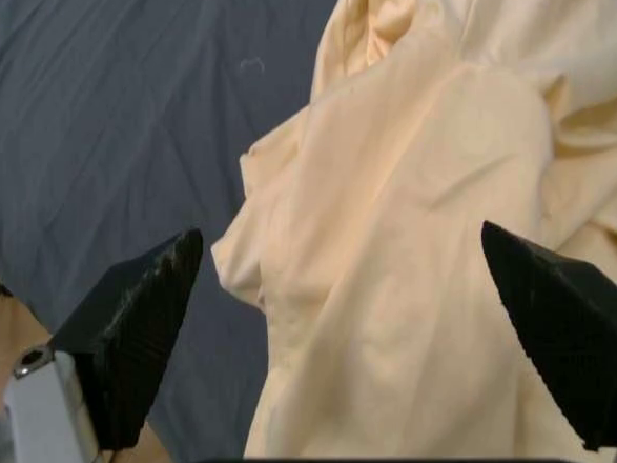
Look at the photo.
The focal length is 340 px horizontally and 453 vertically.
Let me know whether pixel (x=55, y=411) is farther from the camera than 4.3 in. No.
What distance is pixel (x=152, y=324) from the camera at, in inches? 3.5
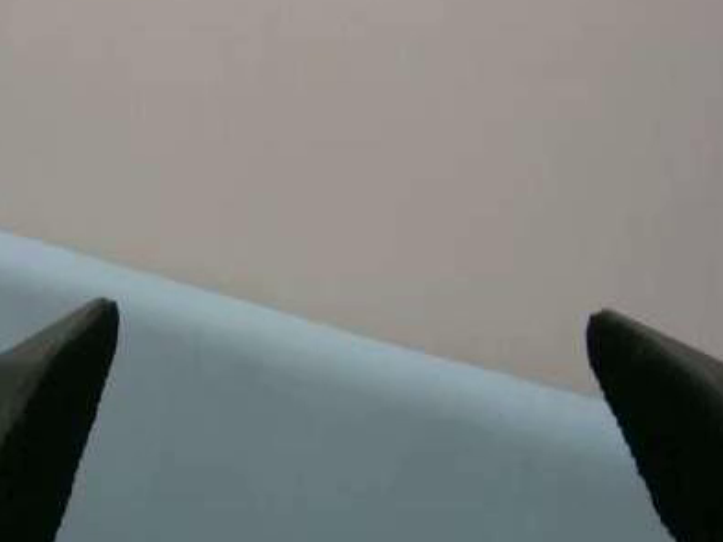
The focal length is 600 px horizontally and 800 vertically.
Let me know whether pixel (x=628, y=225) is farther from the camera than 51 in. No.
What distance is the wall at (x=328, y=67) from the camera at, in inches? 33.2
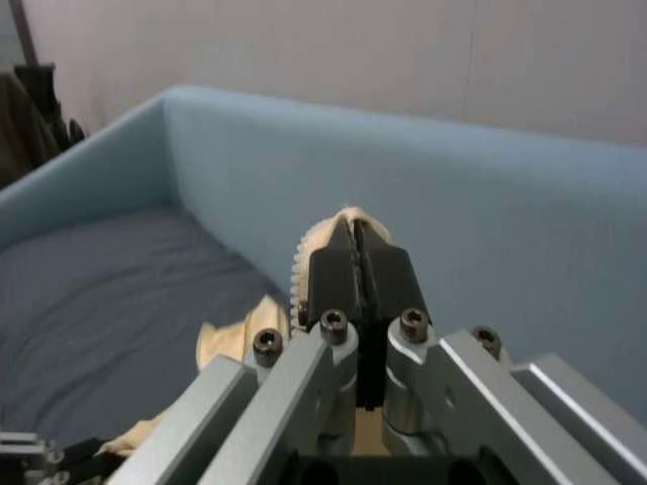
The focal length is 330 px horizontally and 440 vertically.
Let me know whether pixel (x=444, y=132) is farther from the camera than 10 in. Yes.
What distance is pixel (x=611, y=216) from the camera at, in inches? 15.6
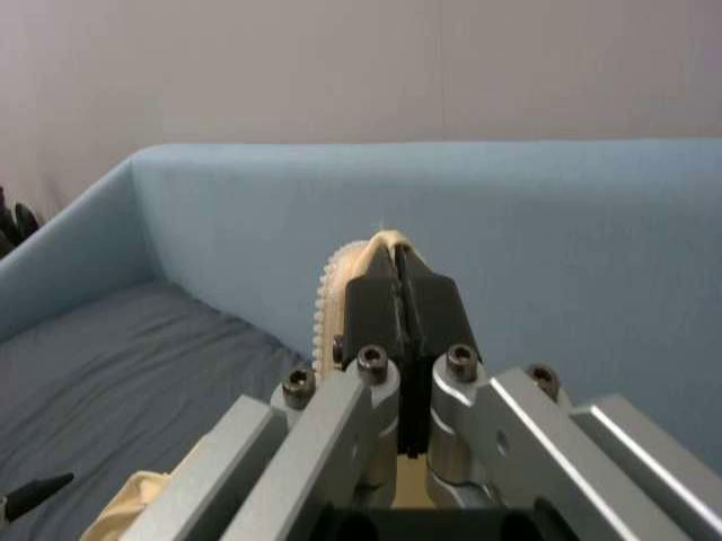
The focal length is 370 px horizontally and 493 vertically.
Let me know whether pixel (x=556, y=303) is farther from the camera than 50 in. No.
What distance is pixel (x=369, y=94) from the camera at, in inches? 30.9
